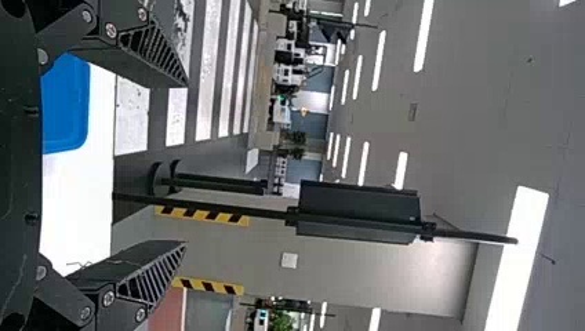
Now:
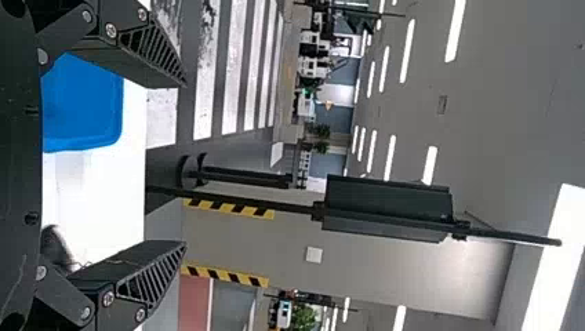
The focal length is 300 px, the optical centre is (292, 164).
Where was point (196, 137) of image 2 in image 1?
[169, 143]
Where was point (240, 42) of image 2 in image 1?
[214, 48]
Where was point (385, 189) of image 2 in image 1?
[356, 193]
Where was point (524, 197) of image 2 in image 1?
[486, 200]
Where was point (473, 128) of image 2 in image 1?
[440, 135]
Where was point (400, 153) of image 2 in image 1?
[373, 159]
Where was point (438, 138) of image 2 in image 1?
[408, 144]
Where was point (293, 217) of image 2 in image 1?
[267, 222]
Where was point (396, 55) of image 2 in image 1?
[368, 64]
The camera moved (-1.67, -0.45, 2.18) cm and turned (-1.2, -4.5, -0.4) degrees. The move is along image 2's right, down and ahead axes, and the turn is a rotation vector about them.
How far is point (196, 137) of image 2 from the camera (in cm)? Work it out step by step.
Match in image 1: (169, 143)
Lens distortion: small
Without the rotation = (169, 143) rotated by (1.2, 4.5, 0.4) degrees = (196, 137)
Disparity in x = 196 − 196 = 0 px, too small to triangulate
Depth by eye ≈ 267.2 cm
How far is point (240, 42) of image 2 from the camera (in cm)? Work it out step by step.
Match in image 1: (214, 48)
Lens distortion: small
Without the rotation = (214, 48) rotated by (1.2, 4.5, 0.4) degrees = (239, 42)
Disparity in x = 239 − 240 = -1 px, too small to triangulate
Depth by eye ≈ 350.2 cm
